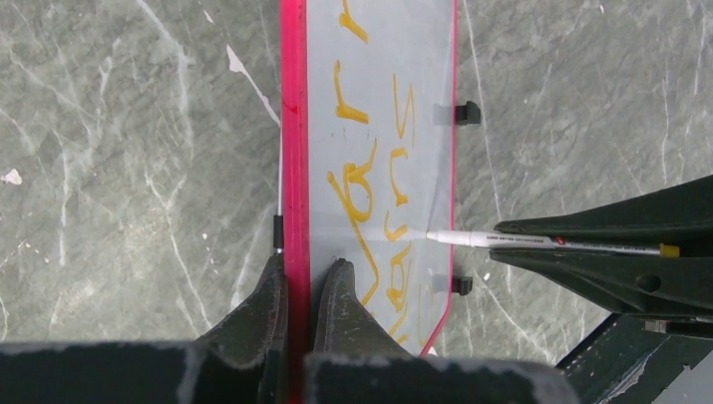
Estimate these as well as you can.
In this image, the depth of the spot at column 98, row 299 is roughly 307 millimetres.
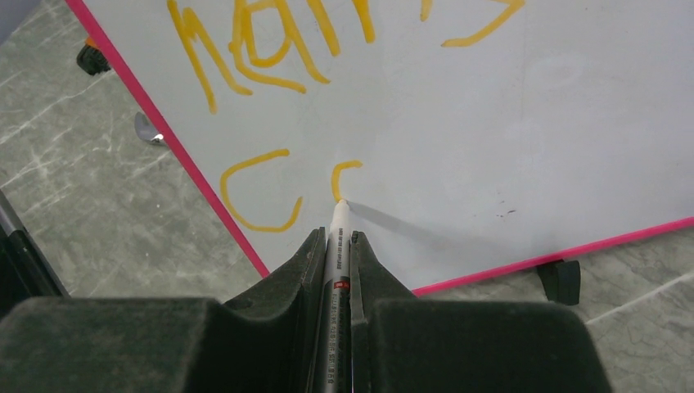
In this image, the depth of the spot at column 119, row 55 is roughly 151 millimetres.
